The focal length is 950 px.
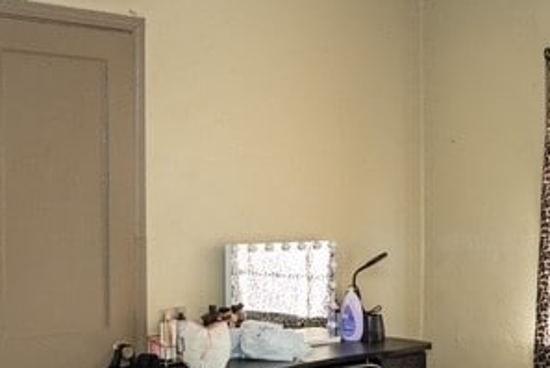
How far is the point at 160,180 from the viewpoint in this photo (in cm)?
388

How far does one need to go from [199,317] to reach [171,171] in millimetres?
613

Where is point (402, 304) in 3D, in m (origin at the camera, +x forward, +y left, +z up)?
(4.78, -0.65, -0.61)

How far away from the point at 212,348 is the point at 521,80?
1938 millimetres

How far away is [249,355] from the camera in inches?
149

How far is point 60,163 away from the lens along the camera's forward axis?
3606mm

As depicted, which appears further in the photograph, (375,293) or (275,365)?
(375,293)

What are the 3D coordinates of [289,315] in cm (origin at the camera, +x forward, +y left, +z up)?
(418, -7, -58)

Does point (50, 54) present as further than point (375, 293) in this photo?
No

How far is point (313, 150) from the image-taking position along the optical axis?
4444 millimetres

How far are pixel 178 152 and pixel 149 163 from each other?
0.50ft

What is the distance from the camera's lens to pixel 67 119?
3625mm

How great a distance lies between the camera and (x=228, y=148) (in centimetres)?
412

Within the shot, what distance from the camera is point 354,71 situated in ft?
15.1

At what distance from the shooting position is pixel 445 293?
4712mm

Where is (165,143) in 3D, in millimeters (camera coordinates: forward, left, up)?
(3905, 433, 161)

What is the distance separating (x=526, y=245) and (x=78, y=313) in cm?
202

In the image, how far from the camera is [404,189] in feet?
15.8

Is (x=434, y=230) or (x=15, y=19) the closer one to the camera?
(x=15, y=19)

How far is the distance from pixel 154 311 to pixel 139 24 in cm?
113

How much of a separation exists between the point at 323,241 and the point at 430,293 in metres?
0.76
